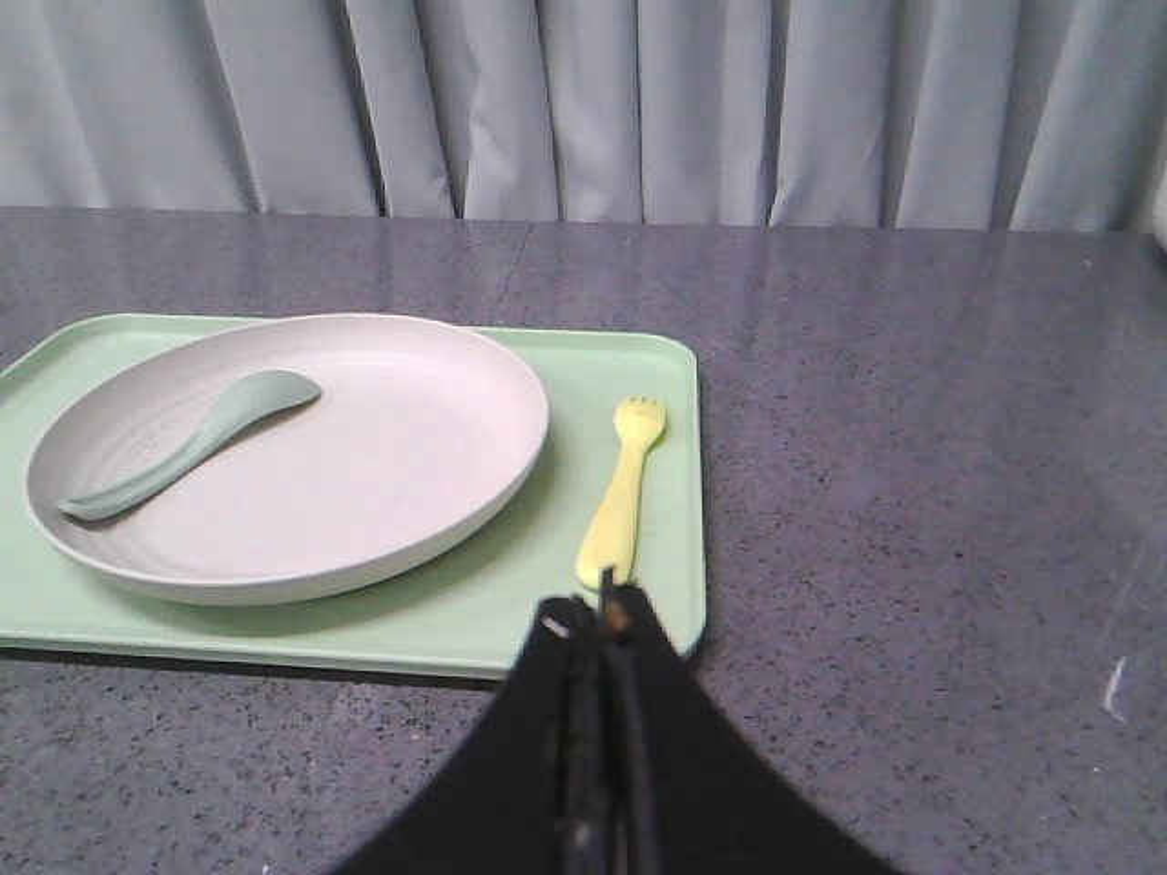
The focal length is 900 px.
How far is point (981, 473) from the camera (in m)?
0.428
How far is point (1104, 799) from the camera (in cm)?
27.7
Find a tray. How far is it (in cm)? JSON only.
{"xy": [451, 618], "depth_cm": 34.3}
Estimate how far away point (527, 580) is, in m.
0.362
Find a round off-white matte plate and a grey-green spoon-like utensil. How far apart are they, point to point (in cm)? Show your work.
Round off-white matte plate: at (351, 491), depth ≈ 41.1 cm
Grey-green spoon-like utensil: at (265, 392), depth ≈ 46.1 cm
Difference in the image plane ≈ 7.3 cm
Depth difference = 46.1 - 41.1 = 5.0 cm
Distance = √(difference in the image plane² + depth difference²) = √(7.3² + 5.0²) = 8.8 cm
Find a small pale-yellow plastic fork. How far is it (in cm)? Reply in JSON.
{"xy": [609, 542], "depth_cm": 37.2}
